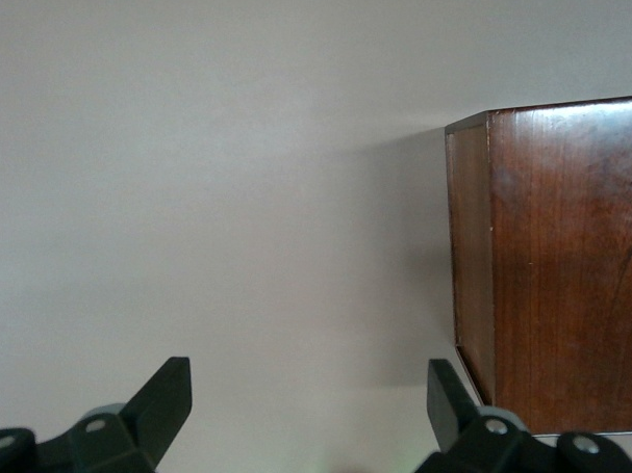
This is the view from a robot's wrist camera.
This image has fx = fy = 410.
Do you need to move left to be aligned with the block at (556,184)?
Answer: no
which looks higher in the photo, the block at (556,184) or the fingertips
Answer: the block at (556,184)
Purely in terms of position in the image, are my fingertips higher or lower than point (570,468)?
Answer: higher
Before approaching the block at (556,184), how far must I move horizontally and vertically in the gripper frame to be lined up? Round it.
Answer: right by 22 cm; up by 8 cm
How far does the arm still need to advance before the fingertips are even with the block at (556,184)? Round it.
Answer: 23 cm
